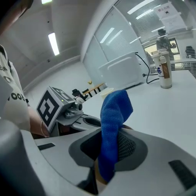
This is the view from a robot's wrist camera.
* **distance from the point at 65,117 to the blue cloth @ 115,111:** 10 centimeters
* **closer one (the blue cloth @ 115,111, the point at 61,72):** the blue cloth @ 115,111
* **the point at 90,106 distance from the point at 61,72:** 376 centimeters
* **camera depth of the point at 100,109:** 37 centimeters
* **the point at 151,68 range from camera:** 69 centimeters
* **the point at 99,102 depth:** 49 centimeters
